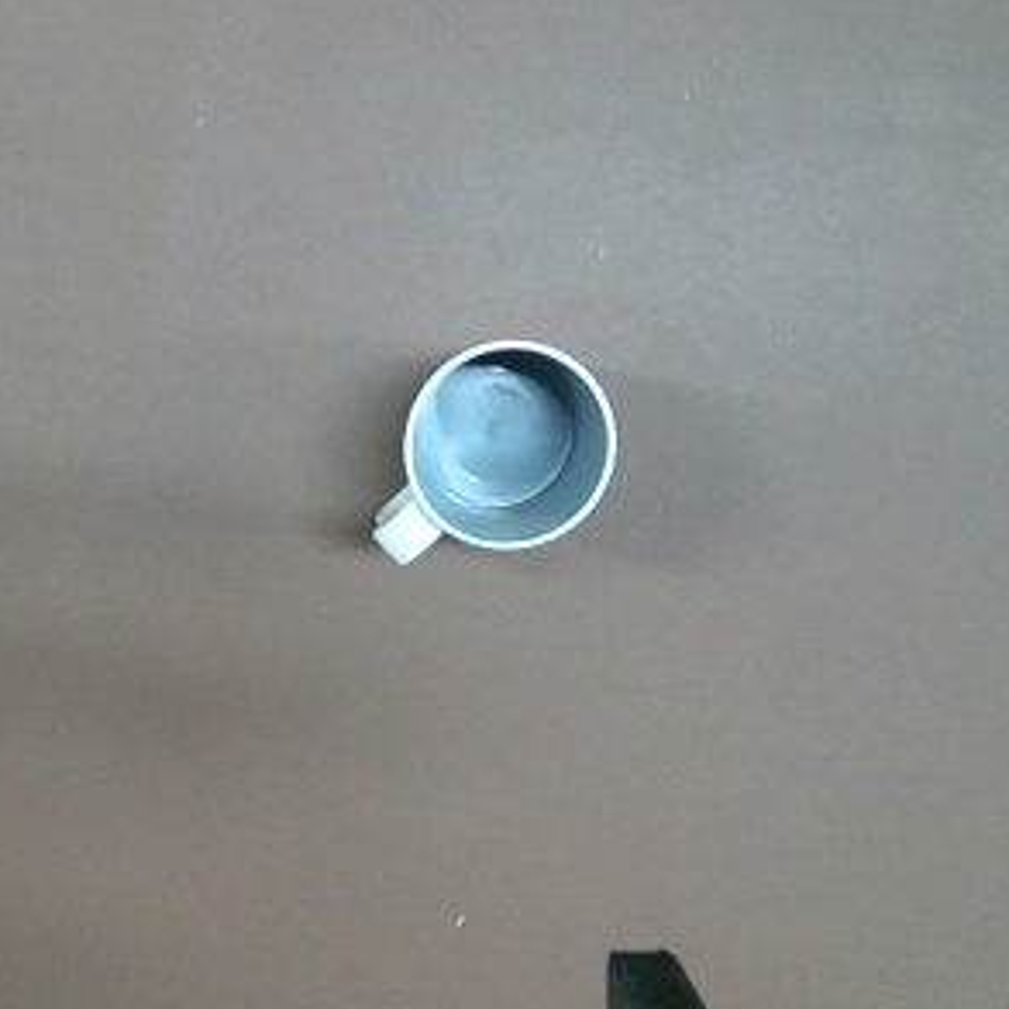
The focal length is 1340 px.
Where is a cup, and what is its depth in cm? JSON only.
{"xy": [511, 425], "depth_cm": 60.9}
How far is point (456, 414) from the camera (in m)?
0.61
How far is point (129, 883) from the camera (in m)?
0.66
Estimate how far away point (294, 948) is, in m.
0.66
